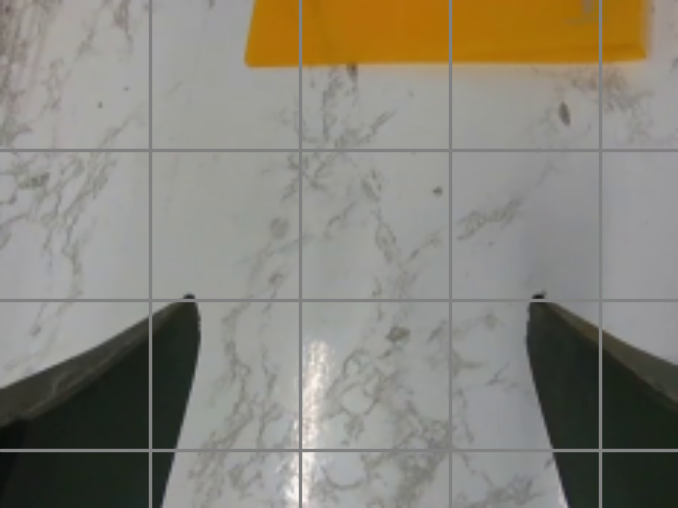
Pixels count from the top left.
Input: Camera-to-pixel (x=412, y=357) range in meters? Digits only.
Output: 0.311
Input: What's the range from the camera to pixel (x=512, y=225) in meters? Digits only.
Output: 0.307
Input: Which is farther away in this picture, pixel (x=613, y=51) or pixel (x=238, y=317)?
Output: pixel (x=238, y=317)
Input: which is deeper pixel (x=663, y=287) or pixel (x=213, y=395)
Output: pixel (x=213, y=395)
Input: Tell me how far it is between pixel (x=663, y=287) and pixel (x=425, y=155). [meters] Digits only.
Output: 0.142
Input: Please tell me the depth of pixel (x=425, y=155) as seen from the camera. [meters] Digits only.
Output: 0.329
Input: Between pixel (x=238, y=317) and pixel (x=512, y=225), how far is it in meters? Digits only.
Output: 0.166
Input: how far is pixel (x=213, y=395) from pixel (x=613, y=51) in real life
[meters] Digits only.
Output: 0.294
